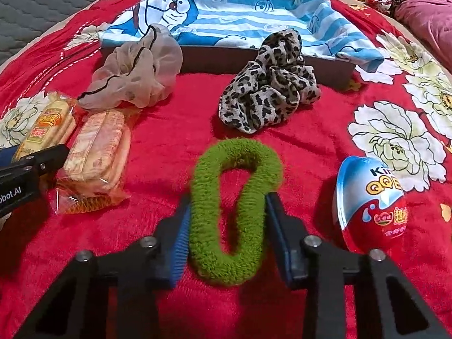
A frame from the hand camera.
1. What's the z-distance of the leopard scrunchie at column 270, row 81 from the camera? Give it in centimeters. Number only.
16.2
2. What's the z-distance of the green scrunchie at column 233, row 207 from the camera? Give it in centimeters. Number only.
12.6
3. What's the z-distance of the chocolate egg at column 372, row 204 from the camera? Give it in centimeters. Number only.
9.6
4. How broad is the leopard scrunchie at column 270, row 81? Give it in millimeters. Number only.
55
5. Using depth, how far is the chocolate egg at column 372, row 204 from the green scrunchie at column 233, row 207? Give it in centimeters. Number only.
7.9
